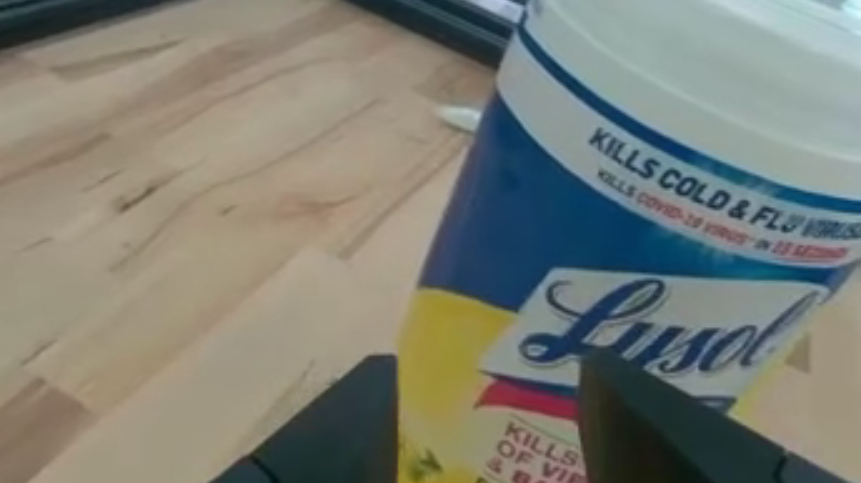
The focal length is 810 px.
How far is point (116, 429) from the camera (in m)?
0.290
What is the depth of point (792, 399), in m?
0.424
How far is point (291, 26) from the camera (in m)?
0.621
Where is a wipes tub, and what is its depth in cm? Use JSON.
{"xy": [669, 261], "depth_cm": 18.4}
